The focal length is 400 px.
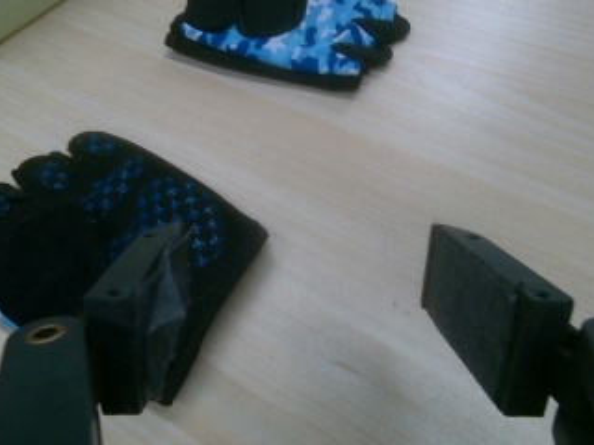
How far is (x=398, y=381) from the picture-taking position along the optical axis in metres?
0.13

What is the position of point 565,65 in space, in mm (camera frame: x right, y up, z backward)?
(132, 78, -208)

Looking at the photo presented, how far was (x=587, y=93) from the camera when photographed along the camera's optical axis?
197 mm

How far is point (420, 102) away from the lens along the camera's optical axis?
0.643 feet

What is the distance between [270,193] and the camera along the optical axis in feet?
0.56

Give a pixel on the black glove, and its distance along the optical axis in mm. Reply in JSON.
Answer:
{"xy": [90, 217], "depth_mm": 153}

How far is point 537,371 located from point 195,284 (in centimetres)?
9.9

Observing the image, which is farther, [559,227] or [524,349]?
[559,227]

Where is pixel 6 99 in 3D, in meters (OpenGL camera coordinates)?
(-0.156, 0.066, -0.204)

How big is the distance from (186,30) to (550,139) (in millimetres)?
182

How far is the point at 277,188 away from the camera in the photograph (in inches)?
6.73

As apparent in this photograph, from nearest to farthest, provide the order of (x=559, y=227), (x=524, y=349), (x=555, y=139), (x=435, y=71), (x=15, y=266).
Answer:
1. (x=524, y=349)
2. (x=15, y=266)
3. (x=559, y=227)
4. (x=555, y=139)
5. (x=435, y=71)

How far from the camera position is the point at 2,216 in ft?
0.50

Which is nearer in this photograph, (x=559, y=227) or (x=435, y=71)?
(x=559, y=227)

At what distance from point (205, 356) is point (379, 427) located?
0.06 m

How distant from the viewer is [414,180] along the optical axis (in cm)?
17.2

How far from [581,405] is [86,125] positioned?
0.691 ft

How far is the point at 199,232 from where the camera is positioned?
0.14m
